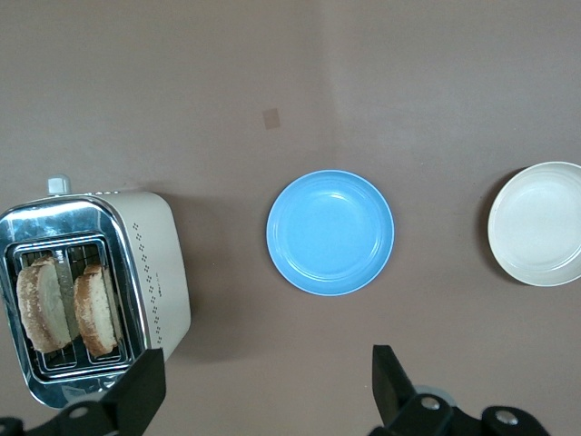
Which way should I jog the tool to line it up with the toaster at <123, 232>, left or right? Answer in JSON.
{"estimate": "left"}
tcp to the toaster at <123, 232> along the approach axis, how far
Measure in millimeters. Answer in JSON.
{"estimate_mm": 235}
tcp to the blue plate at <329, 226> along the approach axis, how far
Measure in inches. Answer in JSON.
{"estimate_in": 15.9}
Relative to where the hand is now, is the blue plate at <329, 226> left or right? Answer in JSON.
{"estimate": "right"}
